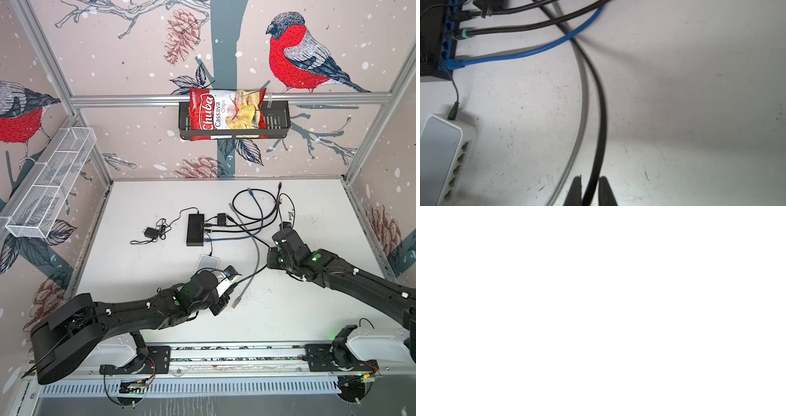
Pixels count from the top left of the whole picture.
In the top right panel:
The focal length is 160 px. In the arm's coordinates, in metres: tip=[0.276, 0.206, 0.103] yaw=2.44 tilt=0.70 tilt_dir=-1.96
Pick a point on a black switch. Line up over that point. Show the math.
Black switch: pixel (425, 32)
Going straight down, the gripper lands at: (608, 155)
Offset right in the image ≈ -0.267 m
Offset up in the image ≈ 0.159 m
Image right, in the arm's axes = (cos(yaw), sin(yaw)) = (cos(2.44), sin(2.44)) = (-0.764, 0.645)
Image up, in the arm's axes = (-sin(yaw), cos(yaw)) = (-0.645, -0.764)
Move = offset right × image right + offset up × image up = -0.267 × (-0.764, 0.645) + 0.159 × (-0.645, -0.764) = (0.101, -0.294) m
Goal = tip + move = (0.276, 0.206) + (0.101, -0.294) = (0.377, -0.088) m
Distance to move = √(0.101² + (-0.294)²) = 0.311 m
Lined up before the move (within 0.02 m)? 0.311 ≥ 0.02, so no
